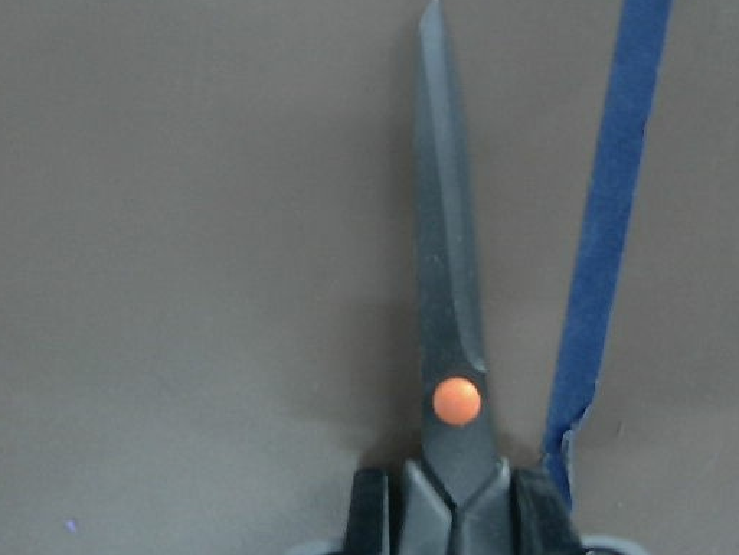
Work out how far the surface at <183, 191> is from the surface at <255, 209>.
1.5 cm.

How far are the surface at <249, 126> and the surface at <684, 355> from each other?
10.7 cm.

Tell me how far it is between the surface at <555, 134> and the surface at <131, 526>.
12.9 cm.

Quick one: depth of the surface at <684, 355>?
14.6 cm.

